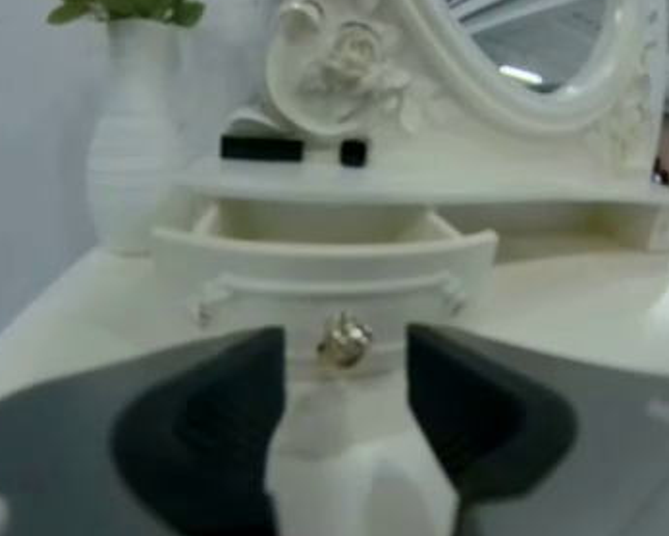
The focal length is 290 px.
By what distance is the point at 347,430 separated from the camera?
0.13 meters

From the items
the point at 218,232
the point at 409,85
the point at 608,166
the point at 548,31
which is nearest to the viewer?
the point at 218,232

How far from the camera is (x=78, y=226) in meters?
0.30

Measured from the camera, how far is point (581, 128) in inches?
11.58

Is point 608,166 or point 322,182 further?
point 608,166

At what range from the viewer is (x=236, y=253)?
0.380ft

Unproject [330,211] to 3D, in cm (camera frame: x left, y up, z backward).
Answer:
(0.3, 3.7, -18.7)

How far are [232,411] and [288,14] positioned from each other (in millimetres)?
287

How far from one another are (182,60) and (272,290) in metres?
0.29

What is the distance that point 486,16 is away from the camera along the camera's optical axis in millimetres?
2327

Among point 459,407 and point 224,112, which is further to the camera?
point 224,112

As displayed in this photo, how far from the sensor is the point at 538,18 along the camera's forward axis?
1926mm

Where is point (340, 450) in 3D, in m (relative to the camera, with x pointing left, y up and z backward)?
(-0.002, -0.078, -0.122)

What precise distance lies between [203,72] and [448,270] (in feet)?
1.00

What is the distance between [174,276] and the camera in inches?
4.88

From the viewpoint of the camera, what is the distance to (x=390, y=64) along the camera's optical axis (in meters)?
0.24

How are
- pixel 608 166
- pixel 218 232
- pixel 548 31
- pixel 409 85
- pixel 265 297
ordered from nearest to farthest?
pixel 265 297, pixel 218 232, pixel 409 85, pixel 608 166, pixel 548 31

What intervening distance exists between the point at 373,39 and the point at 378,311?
234 mm

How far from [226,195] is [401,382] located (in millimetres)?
139

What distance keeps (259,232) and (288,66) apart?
0.16 m

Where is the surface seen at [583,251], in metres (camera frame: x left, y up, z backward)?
(-0.317, 0.003, -0.309)

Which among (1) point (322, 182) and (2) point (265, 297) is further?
(1) point (322, 182)

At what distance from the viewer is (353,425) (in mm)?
133
